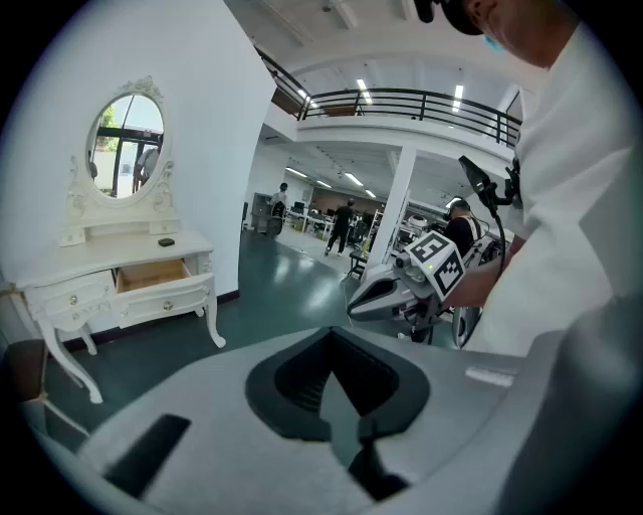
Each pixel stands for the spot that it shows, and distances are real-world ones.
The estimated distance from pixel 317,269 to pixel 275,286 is 1.1 meters.
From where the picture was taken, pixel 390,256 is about 2.6 meters away.
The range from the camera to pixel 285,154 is 4.0 meters.
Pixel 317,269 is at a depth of 2.9 meters.
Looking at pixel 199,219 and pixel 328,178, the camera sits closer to pixel 199,219.
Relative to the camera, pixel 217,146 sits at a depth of 0.8 meters.
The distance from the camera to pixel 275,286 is 2.0 meters.
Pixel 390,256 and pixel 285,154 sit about 4.1 meters from each other.
